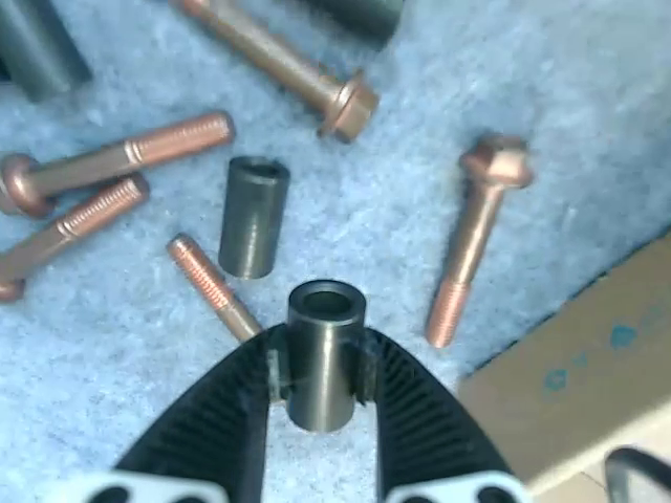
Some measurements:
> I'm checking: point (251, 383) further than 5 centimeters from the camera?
yes
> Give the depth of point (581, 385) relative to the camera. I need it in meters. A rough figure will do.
around 0.13 meters
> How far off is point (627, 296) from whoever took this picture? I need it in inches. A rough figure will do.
around 5 inches
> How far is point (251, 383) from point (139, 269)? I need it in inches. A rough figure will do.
around 3 inches
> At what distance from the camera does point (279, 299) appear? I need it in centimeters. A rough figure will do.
around 17 centimeters
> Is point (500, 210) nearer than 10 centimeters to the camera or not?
no
